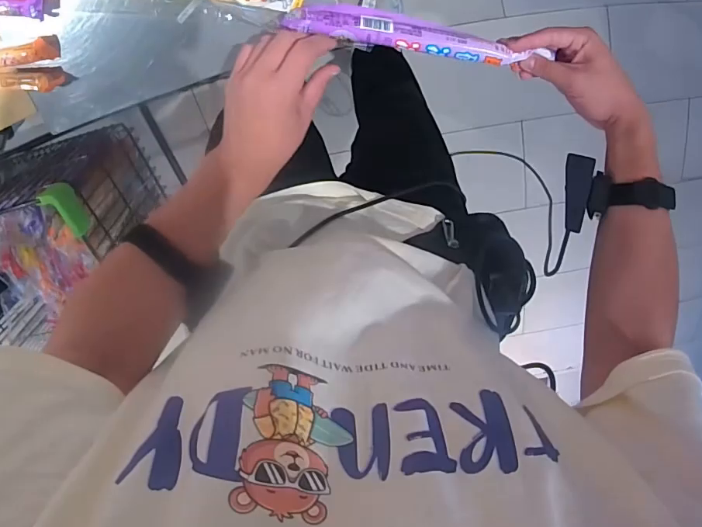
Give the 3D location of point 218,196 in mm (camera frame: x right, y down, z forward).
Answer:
(-111, -57, 389)

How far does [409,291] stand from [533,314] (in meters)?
1.888

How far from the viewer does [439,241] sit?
482 millimetres

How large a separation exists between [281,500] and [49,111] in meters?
0.544

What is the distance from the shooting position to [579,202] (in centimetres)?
41.9

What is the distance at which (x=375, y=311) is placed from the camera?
1.150 ft

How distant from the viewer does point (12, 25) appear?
0.415 metres

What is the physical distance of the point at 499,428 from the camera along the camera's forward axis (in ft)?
0.809

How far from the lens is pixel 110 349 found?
298 mm

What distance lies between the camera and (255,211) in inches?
20.75

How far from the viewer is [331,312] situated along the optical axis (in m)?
0.327

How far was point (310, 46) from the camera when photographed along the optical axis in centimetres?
38.3

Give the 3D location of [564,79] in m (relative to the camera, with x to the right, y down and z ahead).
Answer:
(0.213, -0.166, 0.403)

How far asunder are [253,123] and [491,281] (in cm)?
29.6

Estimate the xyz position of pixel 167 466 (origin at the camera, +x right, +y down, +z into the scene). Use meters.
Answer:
(-0.090, 0.108, 0.219)
